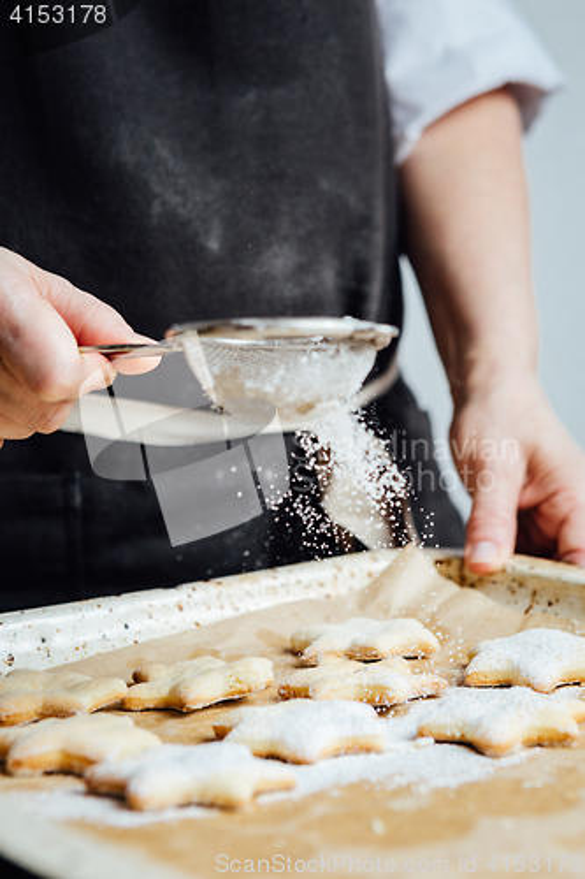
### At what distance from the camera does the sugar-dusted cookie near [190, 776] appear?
It's roughly 41.2cm from the lens.

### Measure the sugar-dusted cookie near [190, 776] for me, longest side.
Around 7.1cm long.

